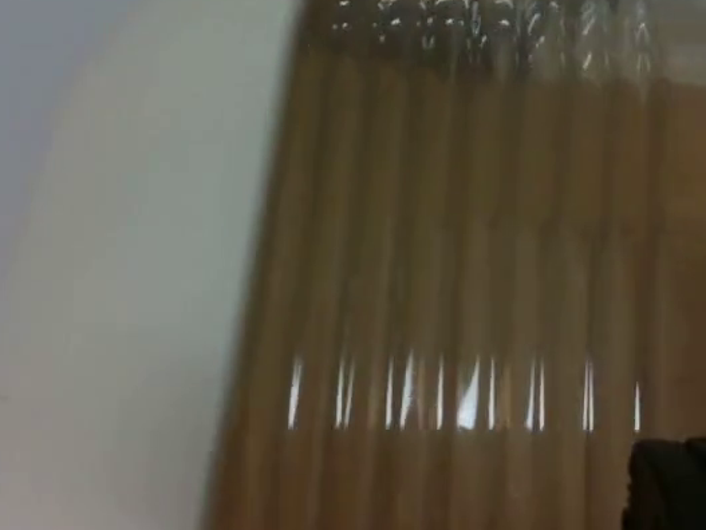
Say how much deeper the surface at x=107, y=19 sits than the surface at x=651, y=485. In inches, please. Tell me briefly. Just about 13.3 inches.
depth from camera for the surface at x=3, y=192
In inches, please. Tell me briefly. Depth: 16.1 inches.
Please report the distance between the lens and the surface at x=98, y=66. In inches, please. Tell me briefly. Depth: 17.5 inches.
What's the z-distance of the surface at x=19, y=224 from the camera, in inches? Tell me briefly. I'd say 16.7 inches.
If you stretched a string from the surface at x=107, y=19 straight to the surface at x=98, y=66, how long would it be, in inches? Tell me briefly. About 1.0 inches, straight-line.
Checking: how far is the surface at x=3, y=192 from the surface at x=651, y=485, in inches? Tell me briefly. Straight line: 14.8 inches.
